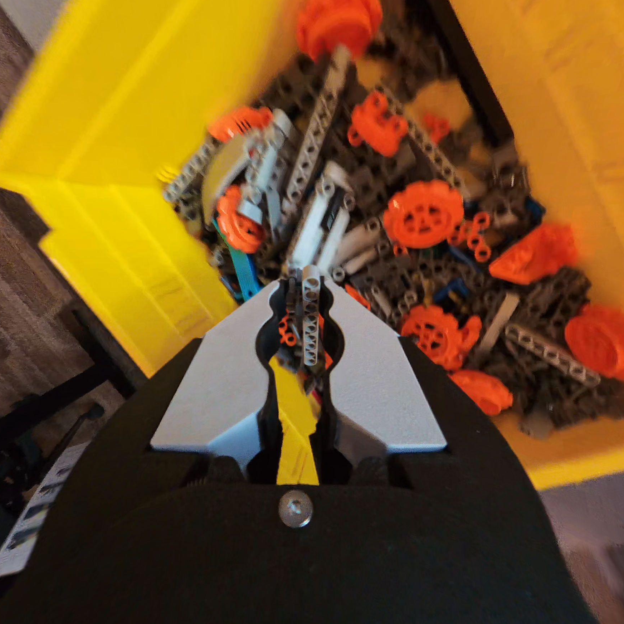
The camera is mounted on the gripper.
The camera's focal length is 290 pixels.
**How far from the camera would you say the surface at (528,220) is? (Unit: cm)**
Looks like 16.3 cm.

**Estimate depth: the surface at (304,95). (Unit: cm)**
The surface at (304,95) sits about 15.3 cm away.

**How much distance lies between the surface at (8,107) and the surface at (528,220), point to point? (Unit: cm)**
Looks like 154.2 cm.

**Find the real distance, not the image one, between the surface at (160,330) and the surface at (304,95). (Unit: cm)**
Around 14.7 cm, point to point.

